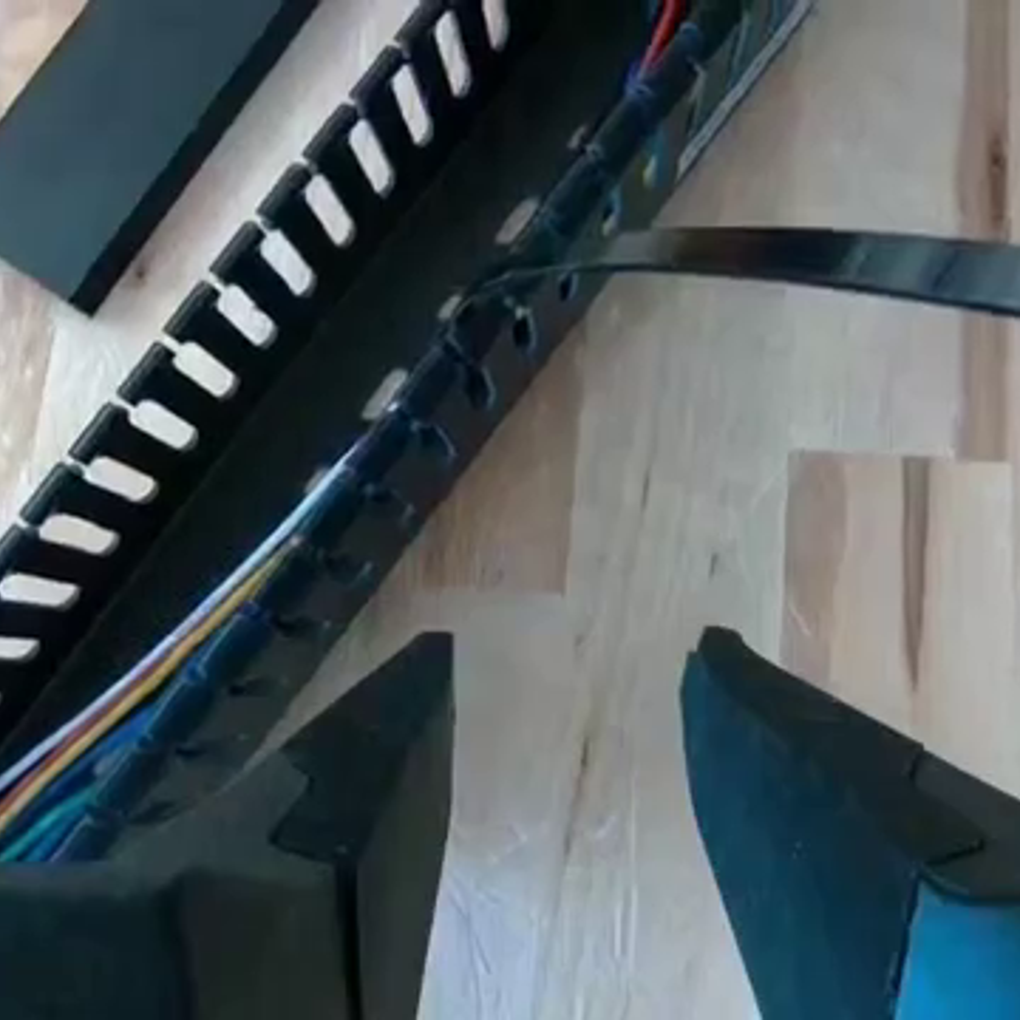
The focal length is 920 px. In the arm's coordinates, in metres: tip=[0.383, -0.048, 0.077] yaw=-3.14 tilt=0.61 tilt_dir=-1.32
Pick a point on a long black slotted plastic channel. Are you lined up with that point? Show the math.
Long black slotted plastic channel: at (531, 86)
Spot straight below the gripper: (596, 705)
Offset right in the image ≈ -0.010 m
Offset up in the image ≈ 0.144 m
Image right, in the arm's axes = (cos(yaw), sin(yaw)) = (cos(-3.14), sin(-3.14)) = (-1.000, -0.002)
Image up, in the arm's axes = (-sin(yaw), cos(yaw)) = (0.002, -1.000)
Move = offset right · image right + offset up · image up = -0.010 · (-1.000, -0.002) + 0.144 · (0.002, -1.000) = (0.010, -0.144) m
Target = tip + move = (0.383, -0.048) + (0.010, -0.144) = (0.393, -0.192) m
Length of the move = √(0.010² + (-0.144)²) = 0.144 m
Lined up (within 0.02 m)? 0.144 ≥ 0.02, so no
